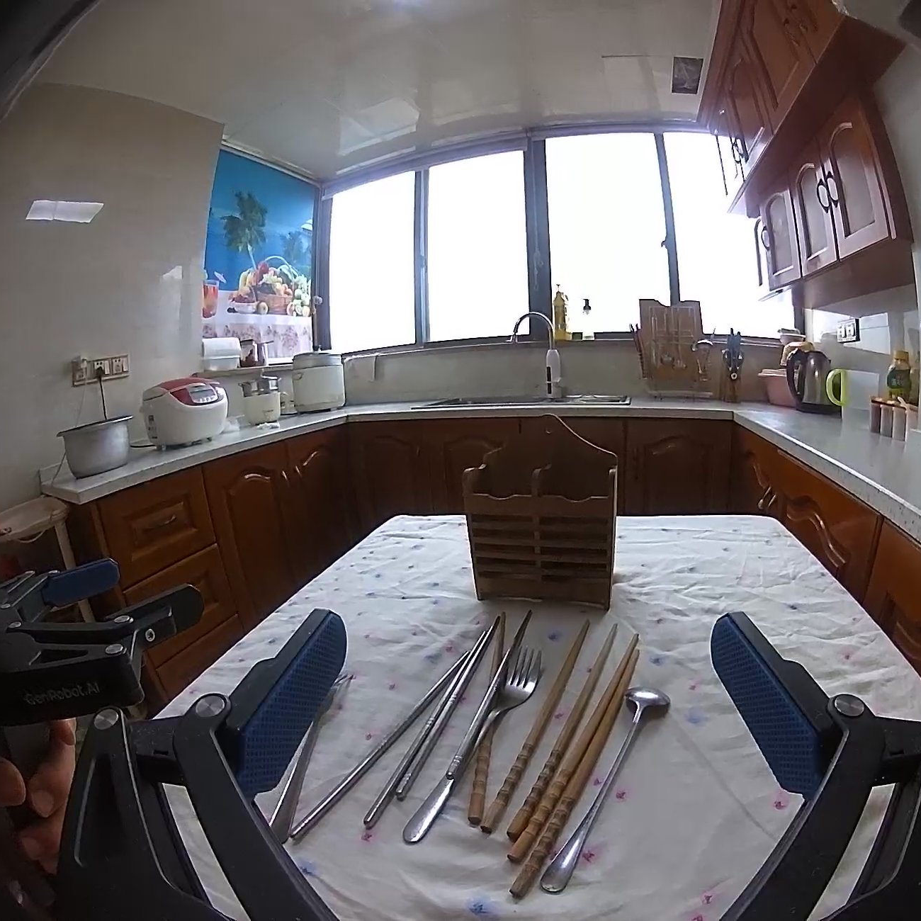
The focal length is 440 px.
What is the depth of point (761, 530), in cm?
57.7
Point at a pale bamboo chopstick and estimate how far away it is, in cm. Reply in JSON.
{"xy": [519, 820], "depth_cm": 19.1}
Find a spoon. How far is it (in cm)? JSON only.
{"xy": [645, 701], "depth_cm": 27.8}
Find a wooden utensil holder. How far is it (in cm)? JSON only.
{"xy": [539, 503], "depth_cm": 40.9}
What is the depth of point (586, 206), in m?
1.861
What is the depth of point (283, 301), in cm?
197.2
